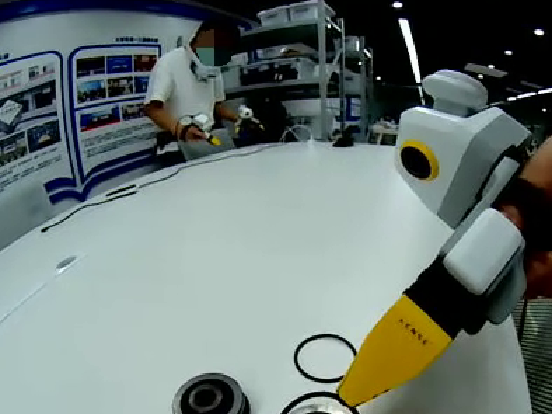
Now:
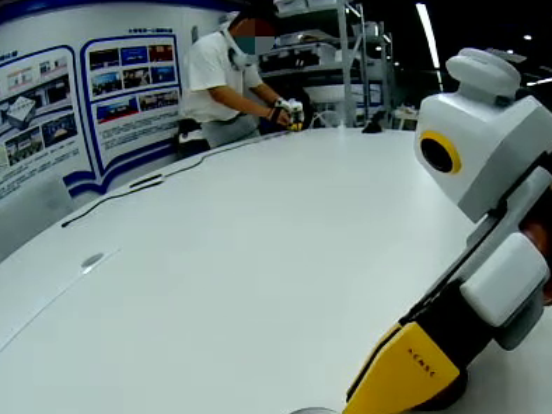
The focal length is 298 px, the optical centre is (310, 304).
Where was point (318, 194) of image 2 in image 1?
[273, 205]
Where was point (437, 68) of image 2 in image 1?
[419, 82]
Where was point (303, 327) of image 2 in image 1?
[232, 316]
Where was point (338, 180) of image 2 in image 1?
[294, 192]
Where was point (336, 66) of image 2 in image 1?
[314, 80]
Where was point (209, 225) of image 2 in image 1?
[171, 232]
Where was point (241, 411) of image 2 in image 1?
[171, 381]
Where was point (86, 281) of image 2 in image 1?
[60, 282]
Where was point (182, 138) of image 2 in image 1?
[159, 149]
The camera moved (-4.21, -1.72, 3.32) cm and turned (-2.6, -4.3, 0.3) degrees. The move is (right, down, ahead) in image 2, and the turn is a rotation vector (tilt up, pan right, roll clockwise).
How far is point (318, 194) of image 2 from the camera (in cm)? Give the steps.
In image 1: (273, 205)
Lens distortion: too large to triangulate
Estimated depth ≈ 45.6 cm
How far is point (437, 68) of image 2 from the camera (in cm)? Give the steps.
In image 1: (419, 82)
Lens distortion: too large to triangulate
Estimated depth ≈ 398.2 cm
